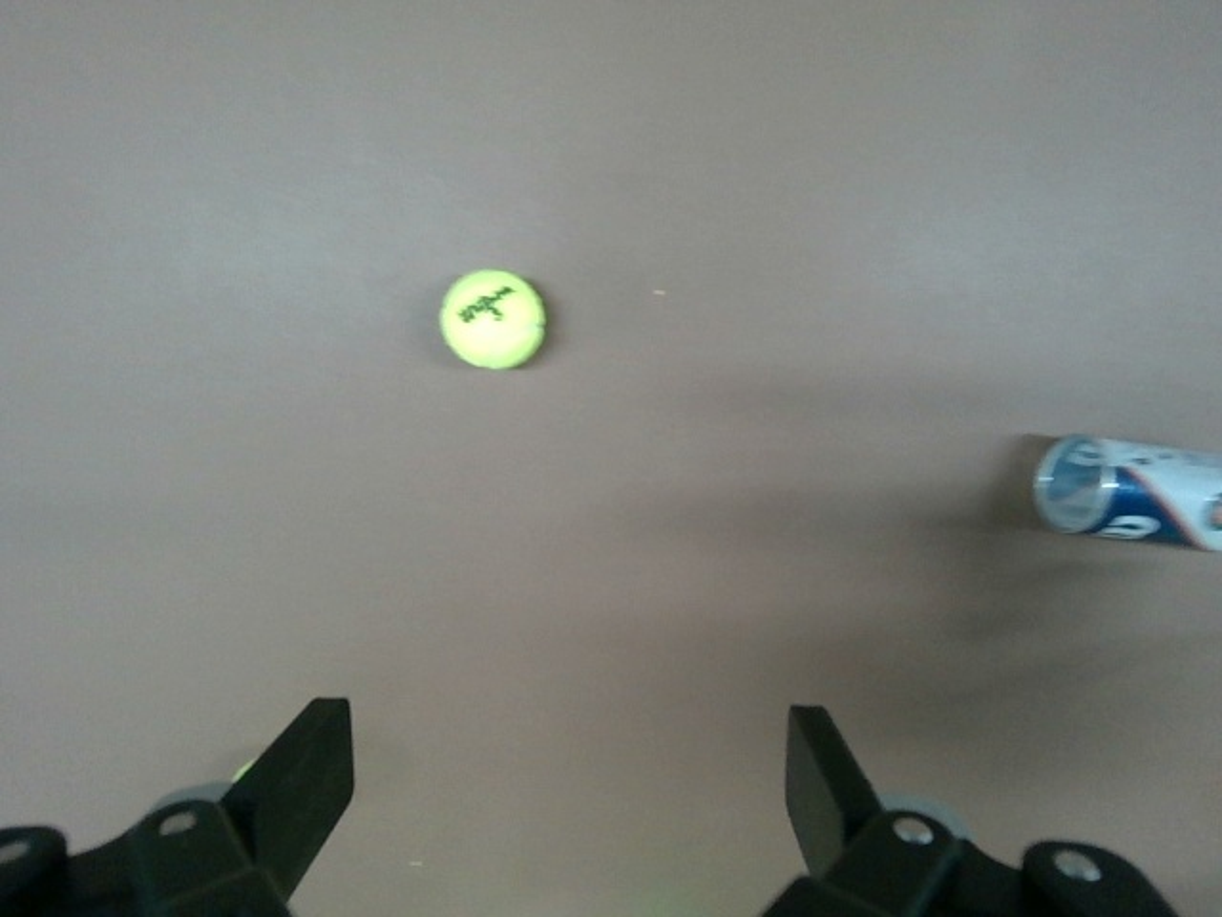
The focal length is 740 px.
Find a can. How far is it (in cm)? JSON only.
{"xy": [1104, 488], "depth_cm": 52.5}
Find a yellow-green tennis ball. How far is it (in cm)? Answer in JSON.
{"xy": [493, 319], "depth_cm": 49.1}
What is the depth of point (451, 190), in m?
0.533
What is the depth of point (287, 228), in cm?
53.4
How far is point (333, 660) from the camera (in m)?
0.602
